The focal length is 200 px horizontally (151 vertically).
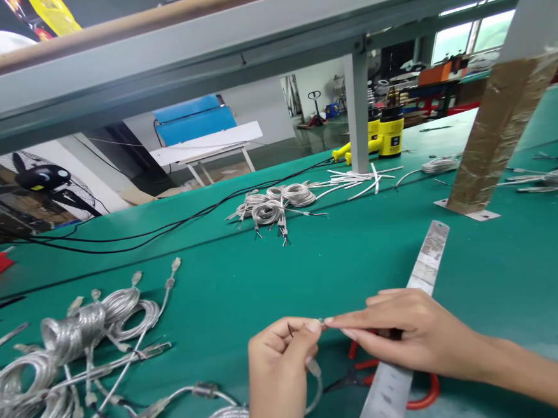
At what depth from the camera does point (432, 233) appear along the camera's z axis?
31.3 centimetres

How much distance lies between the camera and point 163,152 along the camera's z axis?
2373mm

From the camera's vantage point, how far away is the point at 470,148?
35.6cm

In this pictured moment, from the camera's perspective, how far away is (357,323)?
6.95 inches

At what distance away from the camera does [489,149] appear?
33.6 centimetres

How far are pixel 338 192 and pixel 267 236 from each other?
0.297 m

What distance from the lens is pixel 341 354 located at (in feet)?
0.803

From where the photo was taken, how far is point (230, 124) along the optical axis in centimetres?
229.3

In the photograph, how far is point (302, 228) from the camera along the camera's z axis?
19.31 inches

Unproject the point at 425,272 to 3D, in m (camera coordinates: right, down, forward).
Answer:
(0.178, 0.103, 0.251)

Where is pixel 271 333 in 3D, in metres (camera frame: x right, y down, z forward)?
(-0.008, 0.160, 0.185)

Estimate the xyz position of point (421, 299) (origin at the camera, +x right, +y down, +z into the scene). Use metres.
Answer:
(0.122, 0.104, 0.175)

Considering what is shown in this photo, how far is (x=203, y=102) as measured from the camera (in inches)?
82.05

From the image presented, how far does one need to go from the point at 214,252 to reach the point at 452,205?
0.545m
